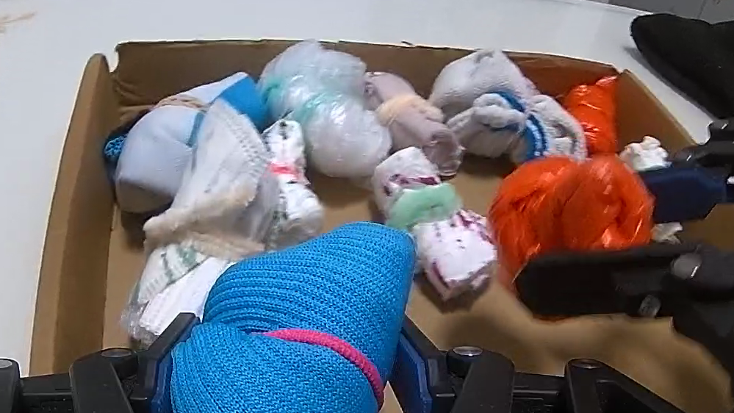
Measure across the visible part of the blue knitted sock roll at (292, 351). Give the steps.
True size ≈ 5.1 cm
Opposite edges: (173, 349), (395, 353)
Size in the image = √((395 - 173)² + (353 - 349)²) = 222 px
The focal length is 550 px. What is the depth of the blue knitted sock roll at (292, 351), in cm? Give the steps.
Distance = focal length · true size / size in the image = 550 · 5.1 / 222 = 12.6 cm
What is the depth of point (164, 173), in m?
0.207
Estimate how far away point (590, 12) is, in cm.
51.1
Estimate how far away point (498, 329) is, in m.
0.216
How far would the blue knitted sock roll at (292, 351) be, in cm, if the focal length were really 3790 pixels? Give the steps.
Distance = focal length · true size / size in the image = 3790 · 5.1 / 222 = 87.1 cm
